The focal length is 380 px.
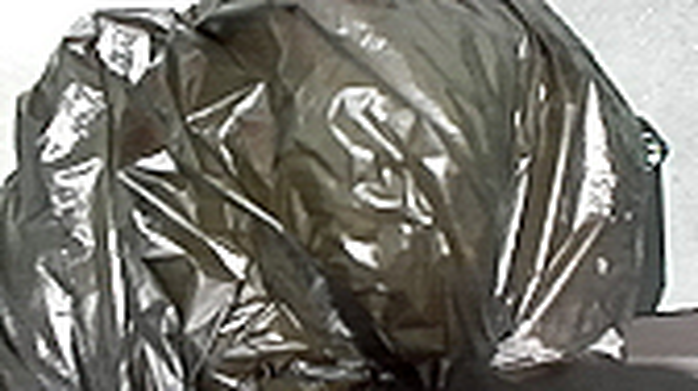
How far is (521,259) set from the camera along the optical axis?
127 millimetres

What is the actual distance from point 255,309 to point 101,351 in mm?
59

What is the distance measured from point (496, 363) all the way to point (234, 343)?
8.9cm

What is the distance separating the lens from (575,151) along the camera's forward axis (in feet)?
0.428

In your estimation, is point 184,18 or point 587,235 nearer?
point 587,235

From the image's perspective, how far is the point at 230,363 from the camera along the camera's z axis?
12.8 cm

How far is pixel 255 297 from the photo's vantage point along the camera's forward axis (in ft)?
0.425

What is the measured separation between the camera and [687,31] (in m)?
1.093

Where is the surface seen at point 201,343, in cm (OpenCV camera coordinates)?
(-5.0, 5.0, 12.8)

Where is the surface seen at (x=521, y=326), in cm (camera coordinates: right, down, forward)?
(5.8, 4.4, 12.7)

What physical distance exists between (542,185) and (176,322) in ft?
0.438

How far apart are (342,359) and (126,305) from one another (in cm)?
7.8

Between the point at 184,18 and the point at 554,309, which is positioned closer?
the point at 554,309

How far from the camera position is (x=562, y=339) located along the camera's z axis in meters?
0.129

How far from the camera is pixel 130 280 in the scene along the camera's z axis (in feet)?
0.433

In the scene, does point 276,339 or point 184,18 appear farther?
point 184,18

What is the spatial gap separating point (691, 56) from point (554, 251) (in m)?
1.425

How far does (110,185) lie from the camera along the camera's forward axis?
0.137 meters

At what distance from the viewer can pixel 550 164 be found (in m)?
0.130

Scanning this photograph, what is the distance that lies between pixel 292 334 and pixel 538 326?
83mm

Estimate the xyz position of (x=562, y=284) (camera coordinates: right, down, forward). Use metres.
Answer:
(0.073, 0.030, 0.129)
